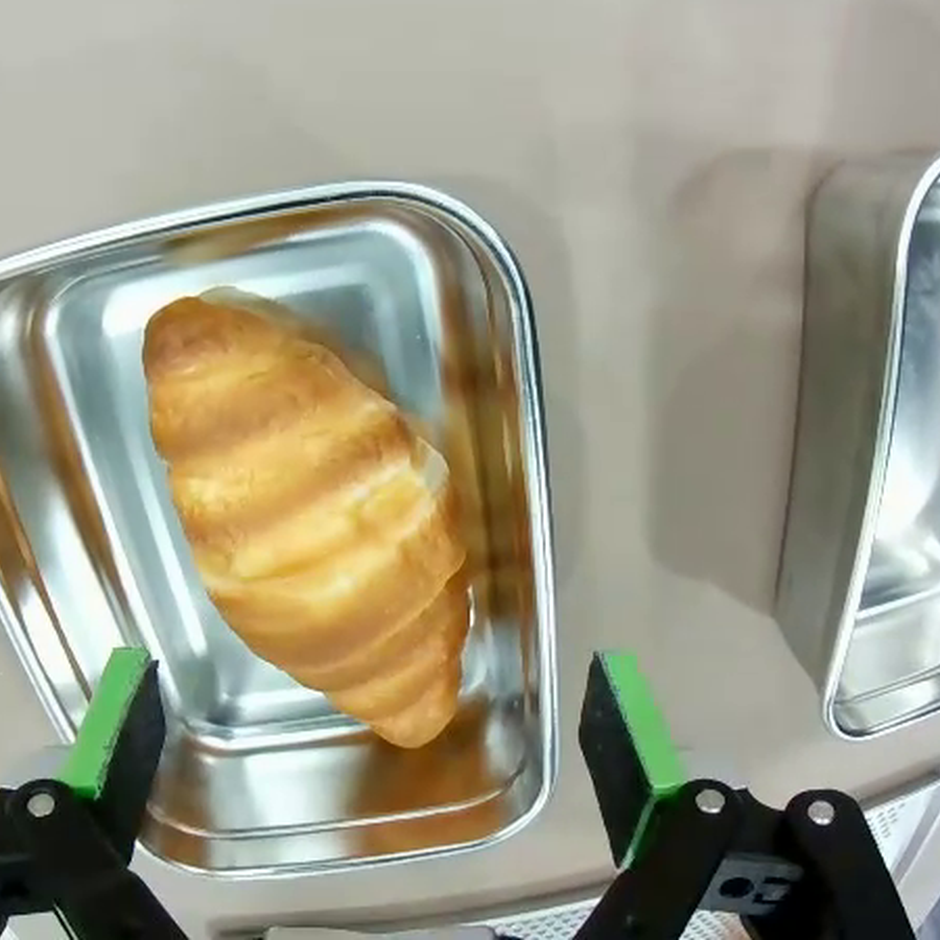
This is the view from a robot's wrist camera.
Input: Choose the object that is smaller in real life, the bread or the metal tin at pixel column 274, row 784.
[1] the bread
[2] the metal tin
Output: 1
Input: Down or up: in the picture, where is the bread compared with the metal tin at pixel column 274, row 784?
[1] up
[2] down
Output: 1
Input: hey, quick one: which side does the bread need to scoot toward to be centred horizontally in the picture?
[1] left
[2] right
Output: 2
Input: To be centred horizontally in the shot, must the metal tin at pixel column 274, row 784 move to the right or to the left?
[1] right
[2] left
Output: 1
